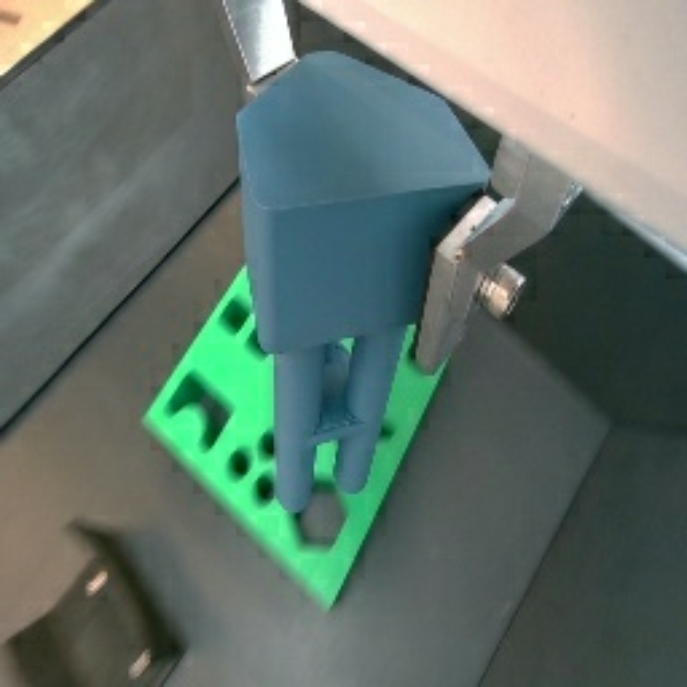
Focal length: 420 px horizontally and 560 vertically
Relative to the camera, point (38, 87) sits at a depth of 45.9 cm.
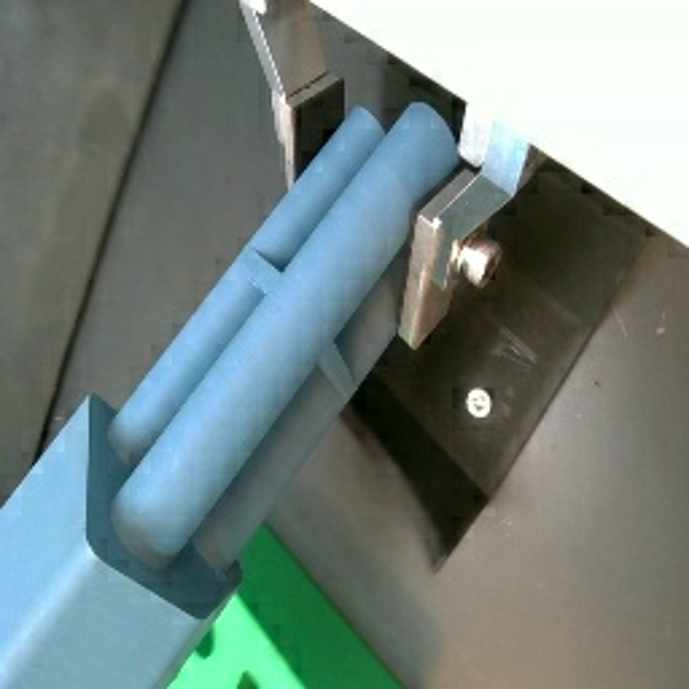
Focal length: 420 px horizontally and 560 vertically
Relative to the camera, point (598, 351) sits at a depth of 17.6 cm.
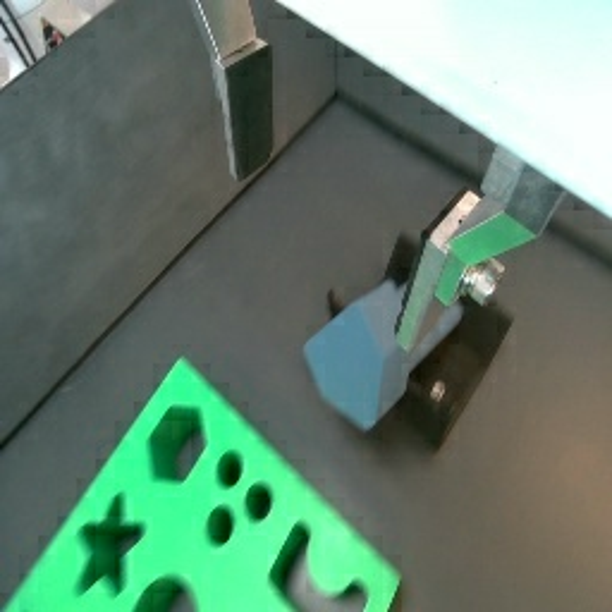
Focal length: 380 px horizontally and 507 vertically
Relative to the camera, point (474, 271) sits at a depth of 10.5 cm.
